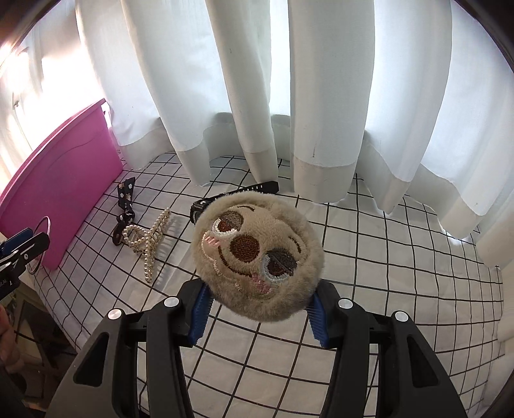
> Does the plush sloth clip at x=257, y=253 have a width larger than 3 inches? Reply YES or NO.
NO
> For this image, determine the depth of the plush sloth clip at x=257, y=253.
Roughly 8.5 centimetres.
